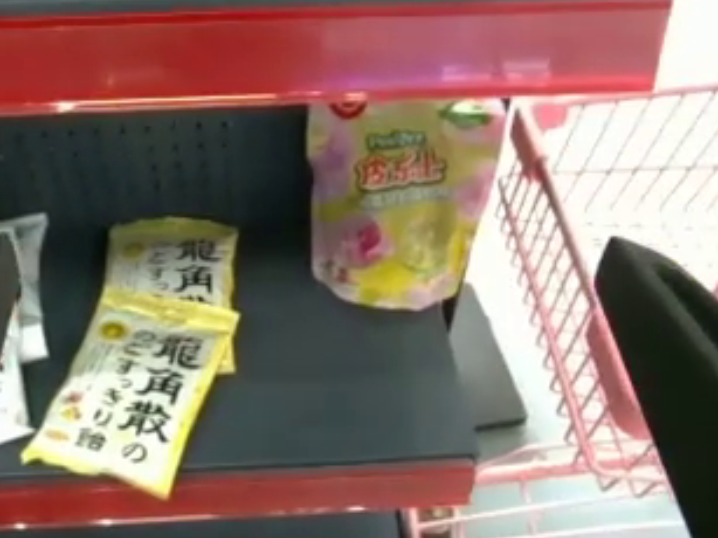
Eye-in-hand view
distant one of the spot at pixel (300,134), the spot at pixel (19,487): the spot at pixel (300,134)
3D distance between the spot at pixel (167,197) and the spot at pixel (333,527): 49.7 centimetres
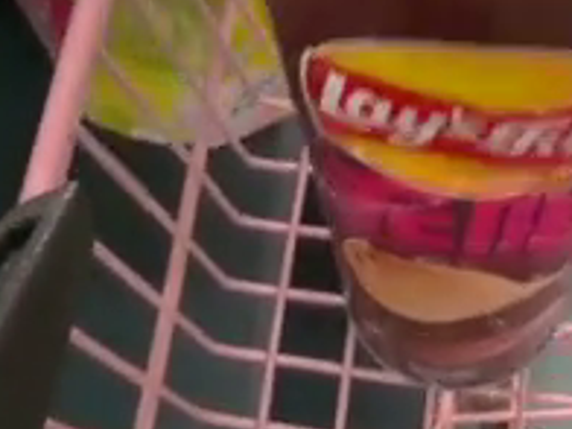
distant one of the spot at pixel (170,126), the spot at pixel (337,62): the spot at pixel (170,126)
3D distance between the spot at pixel (170,126) and the spot at pixel (407,252): 25.8 centimetres
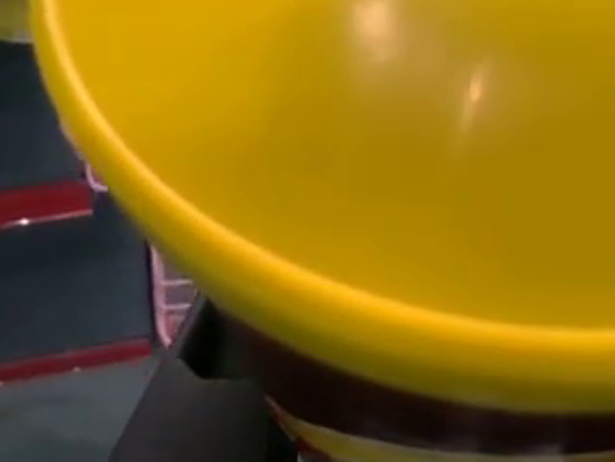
distant one of the spot at pixel (78,201), the spot at pixel (55,402): the spot at pixel (55,402)
3D distance between the spot at pixel (80,415) and the spot at pixel (55,402): 4.3 centimetres
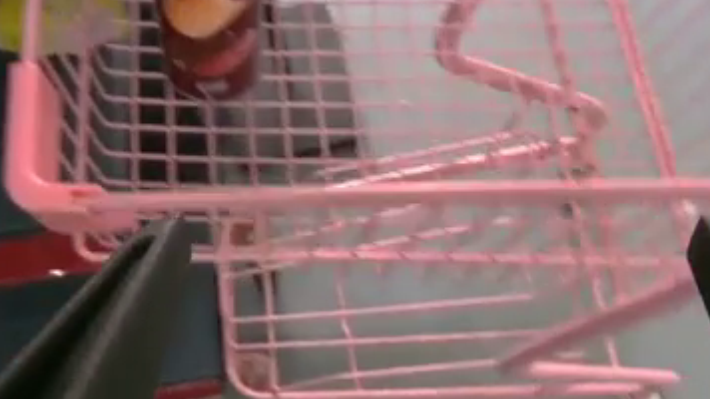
distant one of the spot at pixel (312,394), the spot at pixel (166,256): the spot at pixel (312,394)
3D distance between the spot at pixel (0,352) and the spot at pixel (649,356): 91.6 centimetres
